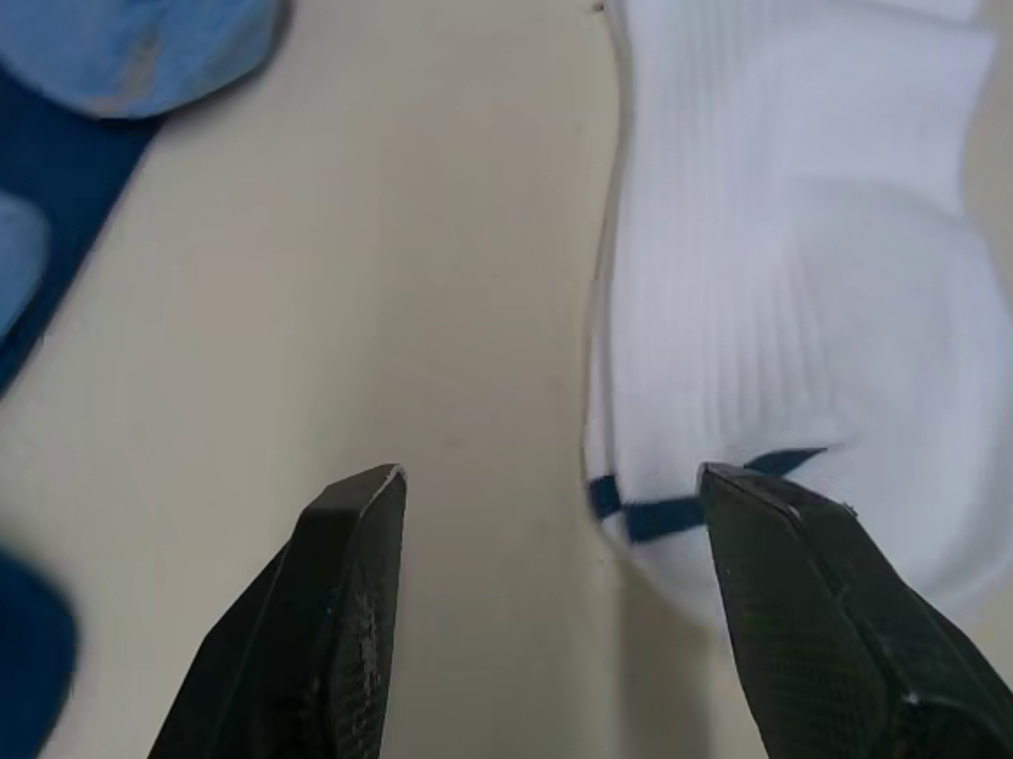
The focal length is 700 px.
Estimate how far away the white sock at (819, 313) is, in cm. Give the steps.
Actual span: about 8.3 cm
Opposite edges: (597, 313), (1006, 313)
Apparent span = 1006 - 597 = 409 px
Depth = focal length * actual span / apparent span = 700 * 8.3 / 409 = 14.2 cm
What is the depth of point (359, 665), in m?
0.07
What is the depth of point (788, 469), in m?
0.13
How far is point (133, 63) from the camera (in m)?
0.18
